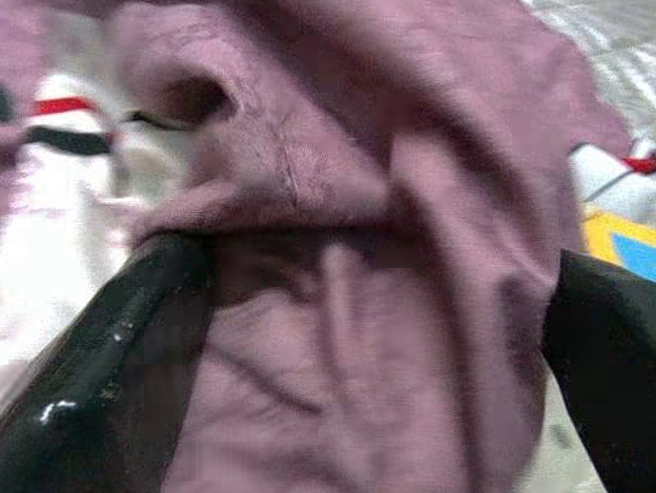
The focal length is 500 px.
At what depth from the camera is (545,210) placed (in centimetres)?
8.0

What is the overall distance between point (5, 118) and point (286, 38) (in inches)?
4.59

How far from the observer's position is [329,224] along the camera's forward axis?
0.09 meters

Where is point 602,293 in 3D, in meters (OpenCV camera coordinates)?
(0.042, 0.007, 0.074)

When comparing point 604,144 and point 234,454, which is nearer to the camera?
point 234,454

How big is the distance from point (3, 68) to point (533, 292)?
0.20 m

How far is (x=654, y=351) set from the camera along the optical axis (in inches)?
2.53

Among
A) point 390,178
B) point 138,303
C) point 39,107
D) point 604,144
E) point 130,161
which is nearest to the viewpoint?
point 138,303

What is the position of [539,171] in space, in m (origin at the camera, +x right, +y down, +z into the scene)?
(0.035, -0.013, 0.081)

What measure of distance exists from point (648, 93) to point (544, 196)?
1.517 ft

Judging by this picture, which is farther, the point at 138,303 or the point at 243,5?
the point at 243,5

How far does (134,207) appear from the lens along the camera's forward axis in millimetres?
125

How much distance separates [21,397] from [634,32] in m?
0.73

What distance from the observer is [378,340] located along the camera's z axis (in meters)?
0.09

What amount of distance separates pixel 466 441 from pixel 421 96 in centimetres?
5.7

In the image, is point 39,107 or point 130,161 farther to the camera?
point 39,107

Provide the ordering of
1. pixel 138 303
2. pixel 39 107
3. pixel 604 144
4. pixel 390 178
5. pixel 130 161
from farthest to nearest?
pixel 604 144 > pixel 39 107 > pixel 130 161 > pixel 390 178 > pixel 138 303

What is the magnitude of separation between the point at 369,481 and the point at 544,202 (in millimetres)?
54

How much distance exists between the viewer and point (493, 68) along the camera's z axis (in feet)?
0.31

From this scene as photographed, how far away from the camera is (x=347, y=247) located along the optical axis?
3.71 inches

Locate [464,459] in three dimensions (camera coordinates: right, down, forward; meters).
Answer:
(0.021, 0.034, 0.078)

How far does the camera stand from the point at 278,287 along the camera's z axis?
0.10m

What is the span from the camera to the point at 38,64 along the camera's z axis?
0.621 feet
